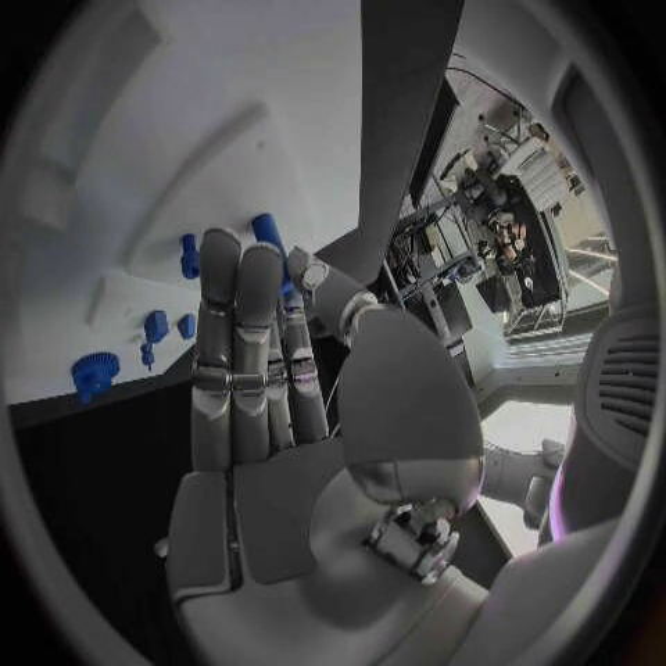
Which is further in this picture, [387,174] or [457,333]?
[457,333]

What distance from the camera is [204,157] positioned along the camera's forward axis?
61 millimetres

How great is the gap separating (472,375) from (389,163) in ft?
12.907

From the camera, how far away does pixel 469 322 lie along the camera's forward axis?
1.063 meters

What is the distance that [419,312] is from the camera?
1161 mm

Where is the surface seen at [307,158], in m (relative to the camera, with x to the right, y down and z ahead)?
(-0.013, -0.087, 0.097)

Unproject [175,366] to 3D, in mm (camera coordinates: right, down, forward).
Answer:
(-296, 54, 287)

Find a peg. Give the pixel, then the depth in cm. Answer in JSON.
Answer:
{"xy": [189, 253], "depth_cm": 8.6}

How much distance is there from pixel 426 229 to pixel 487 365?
9.914 ft

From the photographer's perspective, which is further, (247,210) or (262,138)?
(247,210)

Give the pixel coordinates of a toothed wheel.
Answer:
(93, 372)

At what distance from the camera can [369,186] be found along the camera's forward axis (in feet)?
0.501

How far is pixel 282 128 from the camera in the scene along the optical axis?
0.071 meters

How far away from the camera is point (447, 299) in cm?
110.5

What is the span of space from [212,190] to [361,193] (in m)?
0.131

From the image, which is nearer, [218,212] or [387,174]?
[218,212]

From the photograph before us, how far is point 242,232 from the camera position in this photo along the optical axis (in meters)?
0.121

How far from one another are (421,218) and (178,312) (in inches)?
49.83

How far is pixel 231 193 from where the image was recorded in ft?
0.288
